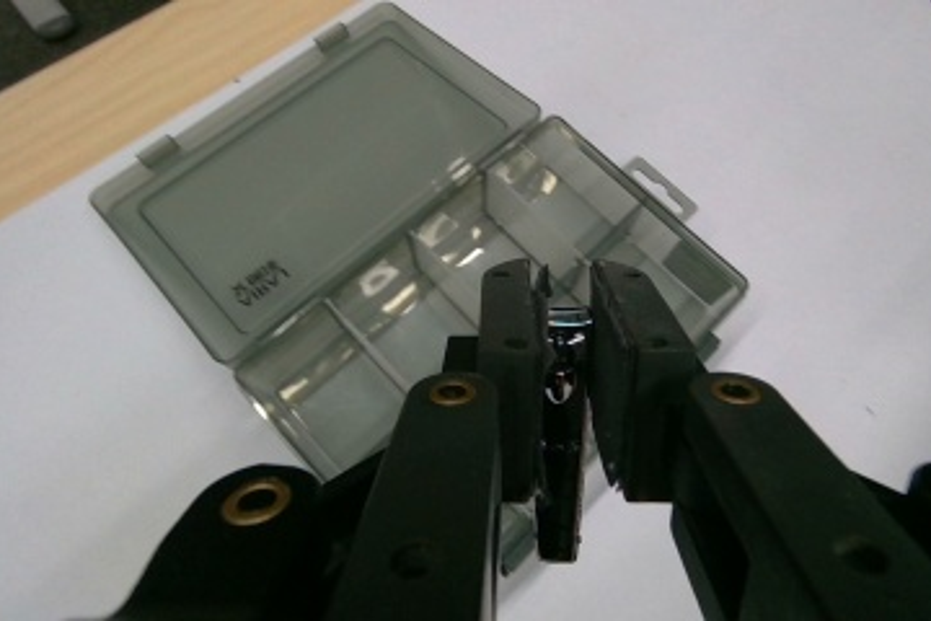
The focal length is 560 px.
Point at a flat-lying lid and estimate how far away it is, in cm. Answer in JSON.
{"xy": [259, 200], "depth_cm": 29.2}
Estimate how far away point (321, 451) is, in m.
0.258
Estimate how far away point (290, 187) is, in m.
0.296
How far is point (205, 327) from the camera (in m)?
0.255
